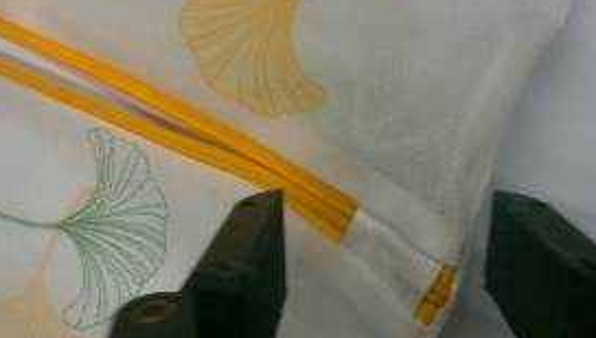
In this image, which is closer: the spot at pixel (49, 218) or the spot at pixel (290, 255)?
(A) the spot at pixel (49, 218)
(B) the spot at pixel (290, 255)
B
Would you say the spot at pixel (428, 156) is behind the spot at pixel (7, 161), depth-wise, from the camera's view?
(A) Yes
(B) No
B
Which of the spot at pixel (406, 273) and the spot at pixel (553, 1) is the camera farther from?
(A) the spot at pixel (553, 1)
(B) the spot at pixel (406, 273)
A
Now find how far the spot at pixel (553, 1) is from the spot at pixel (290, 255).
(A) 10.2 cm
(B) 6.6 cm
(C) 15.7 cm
A
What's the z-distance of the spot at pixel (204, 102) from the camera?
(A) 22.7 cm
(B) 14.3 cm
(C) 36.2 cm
B
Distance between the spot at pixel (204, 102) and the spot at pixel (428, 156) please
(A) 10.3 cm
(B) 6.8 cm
B
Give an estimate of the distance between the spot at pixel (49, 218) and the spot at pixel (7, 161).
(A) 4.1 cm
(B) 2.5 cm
B
